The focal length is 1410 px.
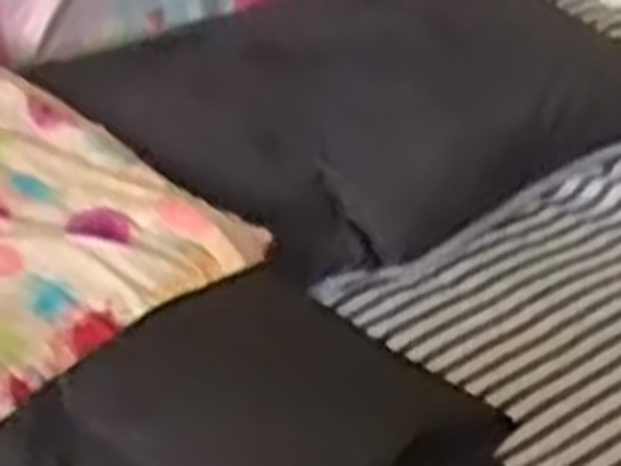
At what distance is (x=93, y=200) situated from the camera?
110.4 centimetres

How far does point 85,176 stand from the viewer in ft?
3.658

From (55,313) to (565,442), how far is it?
1.305 feet

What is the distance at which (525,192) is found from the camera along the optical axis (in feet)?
4.369

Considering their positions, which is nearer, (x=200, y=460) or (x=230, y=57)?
(x=200, y=460)

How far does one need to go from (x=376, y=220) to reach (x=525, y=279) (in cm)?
14.6

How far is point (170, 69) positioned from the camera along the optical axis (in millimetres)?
1277

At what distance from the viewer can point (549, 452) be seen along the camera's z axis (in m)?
1.074

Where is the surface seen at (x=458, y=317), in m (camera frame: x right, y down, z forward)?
(0.124, 0.071, 1.200)

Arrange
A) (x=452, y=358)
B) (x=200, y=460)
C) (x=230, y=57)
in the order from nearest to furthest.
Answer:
(x=200, y=460)
(x=452, y=358)
(x=230, y=57)

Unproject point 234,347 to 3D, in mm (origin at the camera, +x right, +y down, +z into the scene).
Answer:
(-38, 58, 710)

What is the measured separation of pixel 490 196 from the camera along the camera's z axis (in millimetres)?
1324

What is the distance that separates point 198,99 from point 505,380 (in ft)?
1.226

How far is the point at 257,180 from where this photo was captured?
130.5 centimetres

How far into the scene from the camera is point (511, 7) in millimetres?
1327

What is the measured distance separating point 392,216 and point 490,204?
0.092 m

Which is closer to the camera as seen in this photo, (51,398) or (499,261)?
(51,398)

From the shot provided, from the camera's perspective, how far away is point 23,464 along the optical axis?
0.661m

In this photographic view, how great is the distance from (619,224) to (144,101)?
451 millimetres

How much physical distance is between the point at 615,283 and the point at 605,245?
0.149 ft

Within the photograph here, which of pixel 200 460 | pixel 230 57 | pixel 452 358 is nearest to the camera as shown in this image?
pixel 200 460

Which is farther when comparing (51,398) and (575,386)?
(575,386)

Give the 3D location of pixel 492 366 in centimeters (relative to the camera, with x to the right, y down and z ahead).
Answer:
(14.7, 10.7, 116.2)
